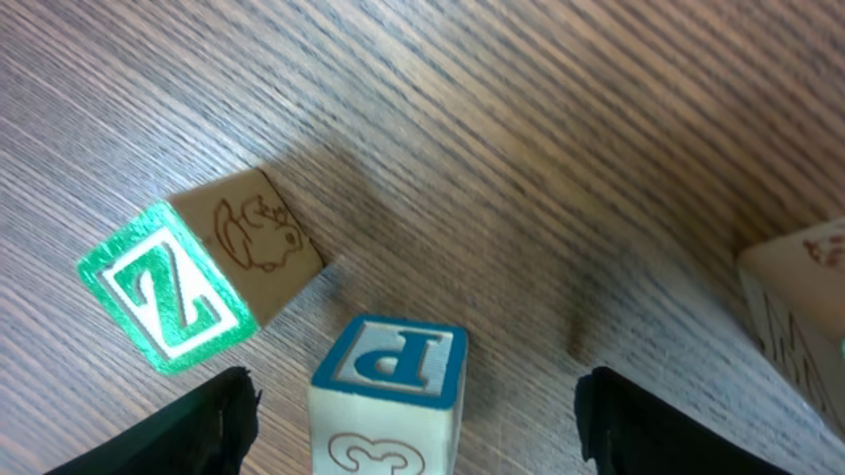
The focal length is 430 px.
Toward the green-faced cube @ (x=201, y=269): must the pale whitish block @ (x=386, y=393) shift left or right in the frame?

left

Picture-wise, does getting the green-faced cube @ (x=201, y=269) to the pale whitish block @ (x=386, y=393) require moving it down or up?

down

